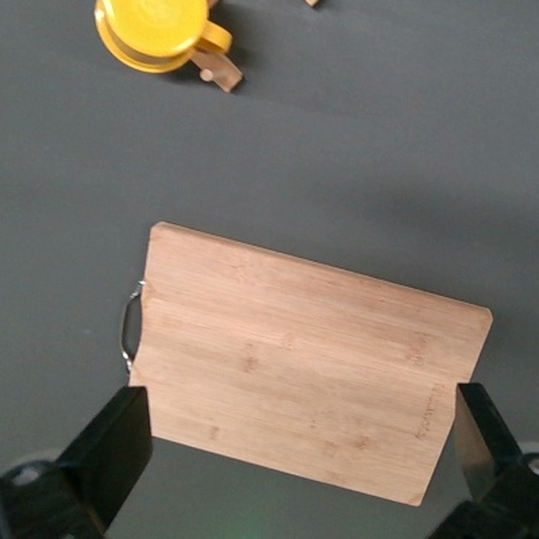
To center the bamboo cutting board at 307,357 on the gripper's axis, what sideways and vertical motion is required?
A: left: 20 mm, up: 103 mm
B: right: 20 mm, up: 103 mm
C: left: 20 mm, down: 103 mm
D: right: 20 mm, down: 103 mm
C
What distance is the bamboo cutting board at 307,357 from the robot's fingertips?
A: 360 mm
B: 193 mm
A
